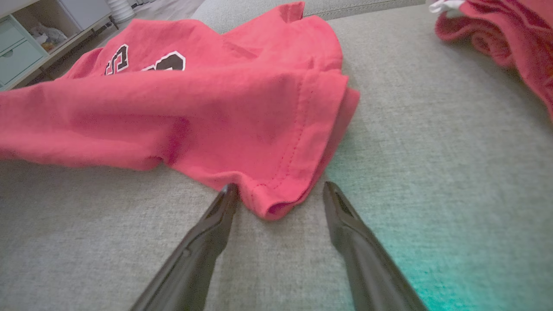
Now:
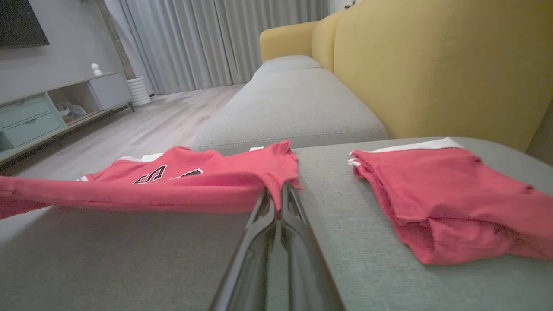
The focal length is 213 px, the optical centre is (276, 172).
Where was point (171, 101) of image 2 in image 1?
[156, 10]
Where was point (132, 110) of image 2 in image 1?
[116, 28]
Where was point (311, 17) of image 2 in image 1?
out of view
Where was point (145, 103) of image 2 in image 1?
[128, 16]
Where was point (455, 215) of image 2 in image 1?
out of view
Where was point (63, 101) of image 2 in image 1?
[36, 25]
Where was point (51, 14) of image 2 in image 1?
out of view
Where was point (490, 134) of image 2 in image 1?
out of view
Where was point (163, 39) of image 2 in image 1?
out of view
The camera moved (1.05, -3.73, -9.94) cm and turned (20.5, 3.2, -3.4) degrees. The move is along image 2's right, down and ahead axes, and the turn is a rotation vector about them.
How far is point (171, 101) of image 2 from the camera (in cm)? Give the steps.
In image 1: (156, 10)
Lens distortion: too large to triangulate
Estimated depth ≈ 293.0 cm
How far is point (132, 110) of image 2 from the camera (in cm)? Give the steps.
In image 1: (116, 28)
Lens distortion: too large to triangulate
Estimated depth ≈ 269.0 cm
